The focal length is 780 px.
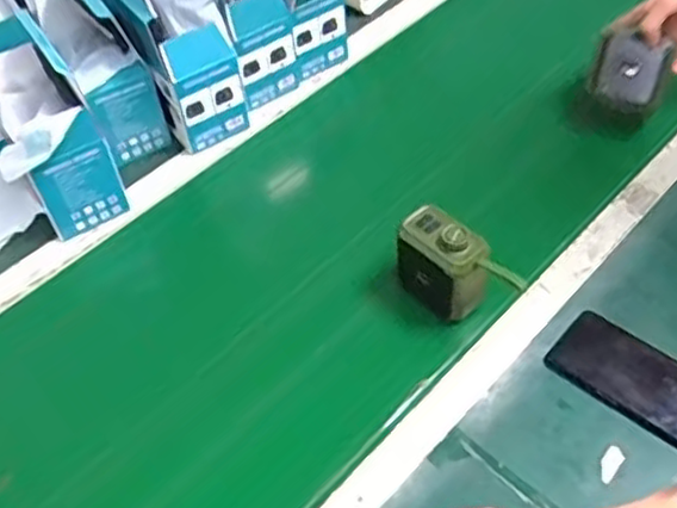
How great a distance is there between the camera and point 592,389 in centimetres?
71.8

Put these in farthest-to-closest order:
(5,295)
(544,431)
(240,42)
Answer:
1. (240,42)
2. (5,295)
3. (544,431)

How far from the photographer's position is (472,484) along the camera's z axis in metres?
0.67

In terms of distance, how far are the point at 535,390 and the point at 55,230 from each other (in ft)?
1.80

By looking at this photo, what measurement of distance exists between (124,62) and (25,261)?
246 mm

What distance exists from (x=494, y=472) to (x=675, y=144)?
0.48 metres

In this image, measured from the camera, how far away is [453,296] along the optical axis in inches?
29.29

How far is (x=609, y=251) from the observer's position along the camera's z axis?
82.6 cm

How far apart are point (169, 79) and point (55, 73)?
129 millimetres

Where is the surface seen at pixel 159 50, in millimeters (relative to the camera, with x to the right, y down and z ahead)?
(-194, -220, 855)

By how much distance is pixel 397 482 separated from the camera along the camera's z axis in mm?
679

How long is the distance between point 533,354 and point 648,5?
1.414 ft

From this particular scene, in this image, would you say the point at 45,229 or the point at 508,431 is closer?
the point at 508,431

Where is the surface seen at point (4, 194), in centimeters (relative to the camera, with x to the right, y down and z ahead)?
(-37.1, -6.6, 88.3)

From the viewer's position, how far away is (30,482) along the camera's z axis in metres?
0.90

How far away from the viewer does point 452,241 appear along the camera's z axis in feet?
2.38

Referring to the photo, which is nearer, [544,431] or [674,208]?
[544,431]

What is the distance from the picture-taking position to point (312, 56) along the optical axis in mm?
1026

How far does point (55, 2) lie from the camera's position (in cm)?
91.1

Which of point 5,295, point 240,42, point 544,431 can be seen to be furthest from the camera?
point 240,42

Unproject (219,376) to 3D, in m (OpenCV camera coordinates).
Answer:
(-0.140, 0.145, 0.932)

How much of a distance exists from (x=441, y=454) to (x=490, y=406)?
0.212 feet
